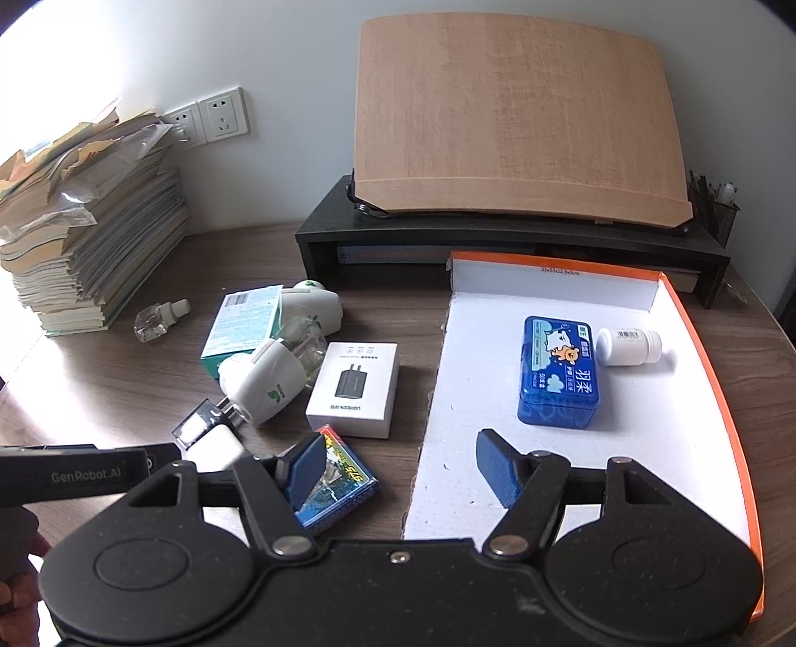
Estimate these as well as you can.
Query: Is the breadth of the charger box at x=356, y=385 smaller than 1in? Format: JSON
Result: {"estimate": false}
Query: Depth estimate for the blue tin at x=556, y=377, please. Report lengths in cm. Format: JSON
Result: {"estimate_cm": 24.7}
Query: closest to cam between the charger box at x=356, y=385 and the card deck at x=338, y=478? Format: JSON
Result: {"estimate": "card deck"}
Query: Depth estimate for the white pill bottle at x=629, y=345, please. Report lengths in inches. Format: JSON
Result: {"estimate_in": 10.5}
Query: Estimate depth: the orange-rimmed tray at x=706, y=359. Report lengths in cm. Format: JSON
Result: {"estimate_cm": 22.4}
